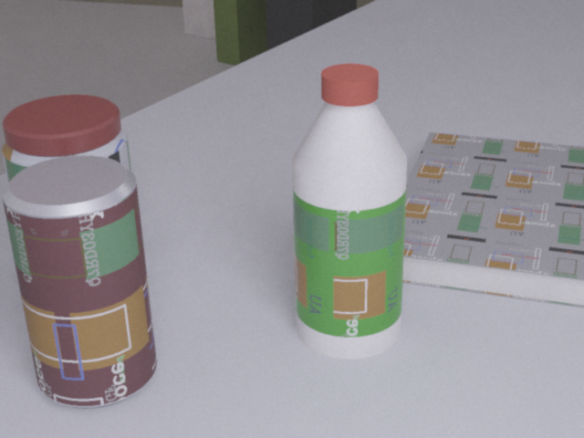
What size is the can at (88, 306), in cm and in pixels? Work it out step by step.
Actual size ≈ 13.3 cm
Edges: (64, 157), (105, 406)
Size in pixels = √((105 - 64)² + (406 - 157)²) = 252 px
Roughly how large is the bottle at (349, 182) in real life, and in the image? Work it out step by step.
Actual size ≈ 16.6 cm
Edges: (349, 64), (349, 359)
Size in pixels = 359 - 64 = 295 px
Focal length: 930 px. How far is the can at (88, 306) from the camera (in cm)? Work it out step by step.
Distance from the camera = focal length × actual size / size in pixels = 930 × 13.3 / 252 = 49.1 cm
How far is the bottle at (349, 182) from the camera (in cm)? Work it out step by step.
Distance from the camera = focal length × actual size / size in pixels = 930 × 16.6 / 295 = 52.3 cm
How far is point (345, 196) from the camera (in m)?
0.484
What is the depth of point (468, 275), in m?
0.588
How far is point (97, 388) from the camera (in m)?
0.488
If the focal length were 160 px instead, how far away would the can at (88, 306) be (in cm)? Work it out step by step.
Distance from the camera = focal length × actual size / size in pixels = 160 × 13.3 / 252 = 8.4 cm
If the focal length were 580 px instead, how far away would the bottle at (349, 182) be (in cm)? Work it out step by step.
Distance from the camera = focal length × actual size / size in pixels = 580 × 16.6 / 295 = 32.6 cm
